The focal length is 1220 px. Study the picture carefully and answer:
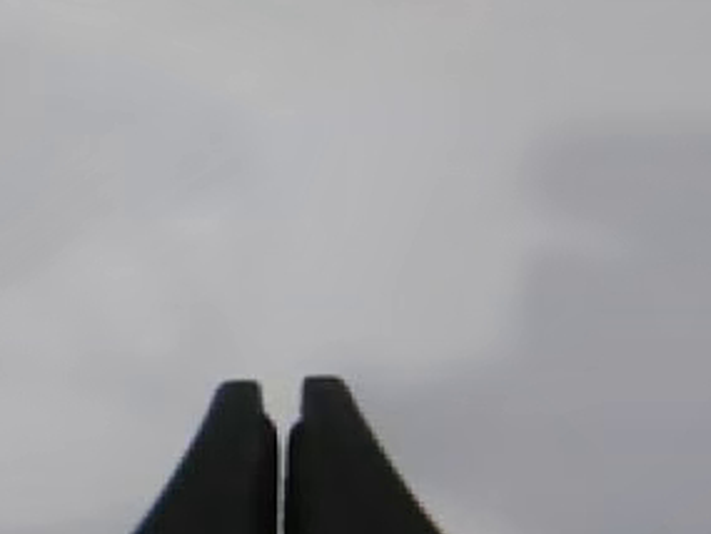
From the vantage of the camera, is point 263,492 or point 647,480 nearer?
point 263,492

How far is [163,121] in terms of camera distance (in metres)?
0.379

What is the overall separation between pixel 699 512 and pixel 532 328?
6.7cm

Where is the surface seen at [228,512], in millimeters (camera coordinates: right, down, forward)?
(-10, 18, 92)

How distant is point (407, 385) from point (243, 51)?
12.4 cm

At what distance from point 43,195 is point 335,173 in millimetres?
89

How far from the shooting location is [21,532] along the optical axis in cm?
32.1

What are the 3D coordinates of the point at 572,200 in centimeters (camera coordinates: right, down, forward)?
(6.7, -2.1, 38.2)

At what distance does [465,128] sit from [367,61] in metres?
0.039

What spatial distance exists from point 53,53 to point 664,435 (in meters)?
0.219

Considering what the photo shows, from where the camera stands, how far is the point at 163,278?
1.168 ft

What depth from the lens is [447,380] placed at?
1.154ft

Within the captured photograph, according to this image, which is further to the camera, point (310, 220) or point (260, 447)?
point (310, 220)

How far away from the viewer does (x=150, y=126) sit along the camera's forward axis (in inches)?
14.90

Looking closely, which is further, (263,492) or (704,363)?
(704,363)

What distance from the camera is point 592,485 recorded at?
1.126 feet

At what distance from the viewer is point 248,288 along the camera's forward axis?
0.357 m

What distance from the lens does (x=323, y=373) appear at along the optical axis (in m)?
0.349

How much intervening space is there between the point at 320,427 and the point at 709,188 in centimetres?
30.8

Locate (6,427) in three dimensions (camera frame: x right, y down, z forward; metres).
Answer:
(-0.095, 0.044, 0.332)

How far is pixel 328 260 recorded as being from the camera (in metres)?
0.364
